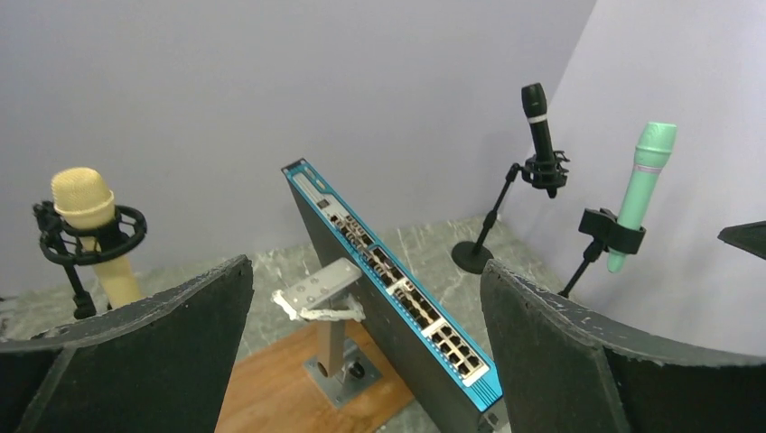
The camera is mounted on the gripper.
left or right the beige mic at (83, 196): left
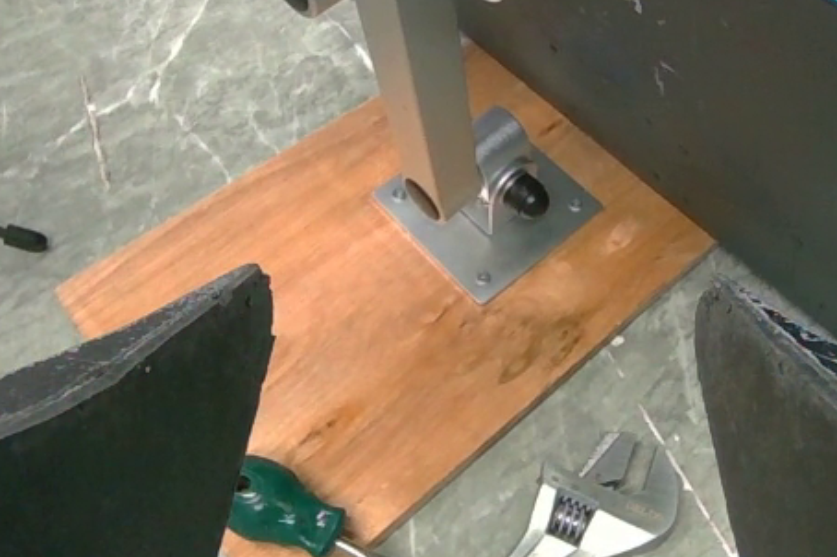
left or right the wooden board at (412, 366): left
